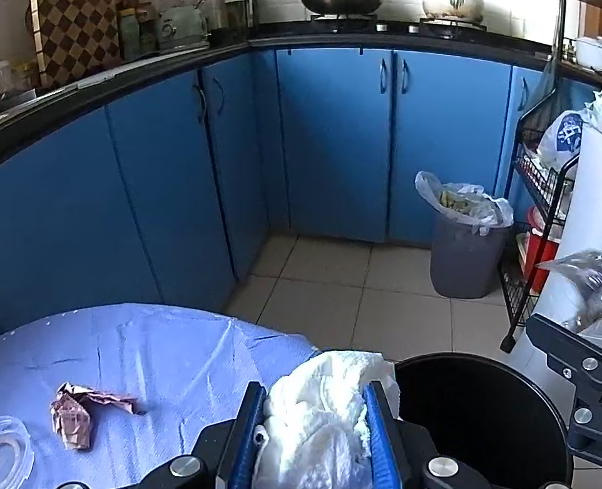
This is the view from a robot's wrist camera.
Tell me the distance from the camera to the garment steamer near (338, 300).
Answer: not in frame
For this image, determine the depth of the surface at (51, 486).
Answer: 7.5 inches
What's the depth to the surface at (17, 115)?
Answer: 17.7 inches
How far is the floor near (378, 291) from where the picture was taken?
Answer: 49.8 inches
